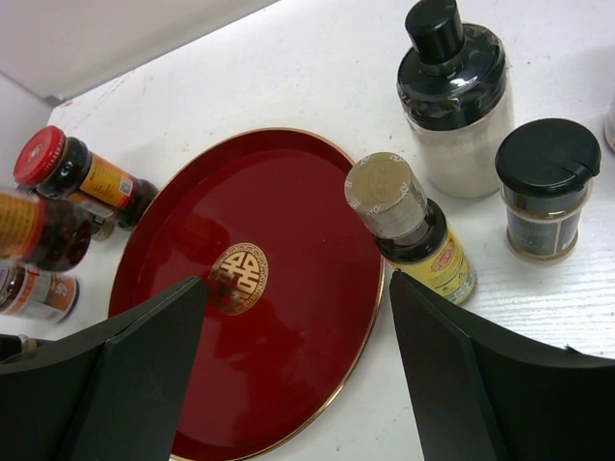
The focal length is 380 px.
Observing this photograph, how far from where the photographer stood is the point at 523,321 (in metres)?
0.240

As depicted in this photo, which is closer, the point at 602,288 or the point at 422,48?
the point at 422,48

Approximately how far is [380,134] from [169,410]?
298 millimetres

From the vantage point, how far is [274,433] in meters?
0.278

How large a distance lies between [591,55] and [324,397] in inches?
12.67

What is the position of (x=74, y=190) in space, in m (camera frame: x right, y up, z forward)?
(-0.236, 0.041, 0.383)

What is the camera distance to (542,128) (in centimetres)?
17.6

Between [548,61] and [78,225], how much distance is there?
407 millimetres

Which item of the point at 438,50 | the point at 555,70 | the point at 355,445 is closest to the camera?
the point at 438,50

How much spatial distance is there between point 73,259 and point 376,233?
27.7 centimetres

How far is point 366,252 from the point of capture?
1.001ft

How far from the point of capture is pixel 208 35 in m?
0.570

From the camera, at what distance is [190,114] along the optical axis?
511 millimetres

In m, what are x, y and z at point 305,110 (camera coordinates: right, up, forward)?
(-0.002, 0.128, 0.408)

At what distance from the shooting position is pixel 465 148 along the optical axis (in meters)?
0.230

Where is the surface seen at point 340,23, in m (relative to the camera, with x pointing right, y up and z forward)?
(0.038, 0.238, 0.437)

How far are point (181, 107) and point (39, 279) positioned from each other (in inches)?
10.99

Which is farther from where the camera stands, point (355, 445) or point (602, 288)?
point (355, 445)

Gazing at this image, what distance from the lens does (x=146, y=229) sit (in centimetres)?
43.2

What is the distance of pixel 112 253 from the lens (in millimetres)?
476

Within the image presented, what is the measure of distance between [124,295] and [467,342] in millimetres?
407

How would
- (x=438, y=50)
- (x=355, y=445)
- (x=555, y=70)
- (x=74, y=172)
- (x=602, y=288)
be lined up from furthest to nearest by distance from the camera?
1. (x=74, y=172)
2. (x=555, y=70)
3. (x=355, y=445)
4. (x=602, y=288)
5. (x=438, y=50)

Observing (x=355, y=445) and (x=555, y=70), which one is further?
(x=555, y=70)
